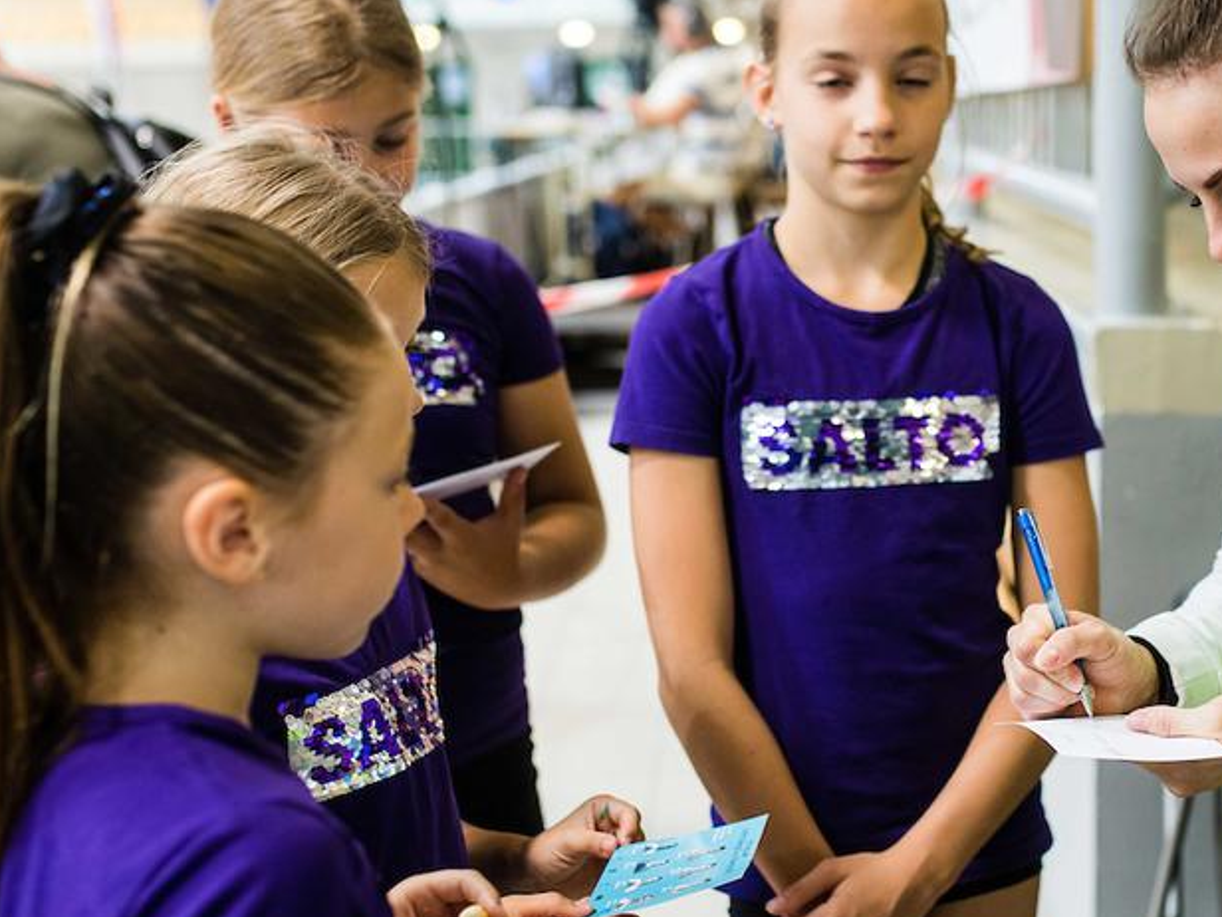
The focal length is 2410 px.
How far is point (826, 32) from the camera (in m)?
1.708
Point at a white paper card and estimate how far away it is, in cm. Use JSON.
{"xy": [1119, 741], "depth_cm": 140.2}
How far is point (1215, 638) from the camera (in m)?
1.632
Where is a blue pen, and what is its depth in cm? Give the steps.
Position in the image: (1050, 588)
Opposite edges: (1022, 507), (1092, 715)
Size in the image = √((1092 − 1022)² + (715 − 507)²) = 219 px
Physical size ≈ 13.6 cm
Distance = focal length × physical size ÷ size in the image = 2410 × 13.6 ÷ 219 = 149.7 cm
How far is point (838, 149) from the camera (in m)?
1.709
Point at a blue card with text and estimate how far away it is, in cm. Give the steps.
Position in the image: (675, 868)
Opposite edges: (592, 898), (770, 818)
Size in the image = √((770 − 592)² + (898 − 818)²) = 195 px
Physical size ≈ 10.4 cm
Distance = focal length × physical size ÷ size in the image = 2410 × 10.4 ÷ 195 = 128.5 cm
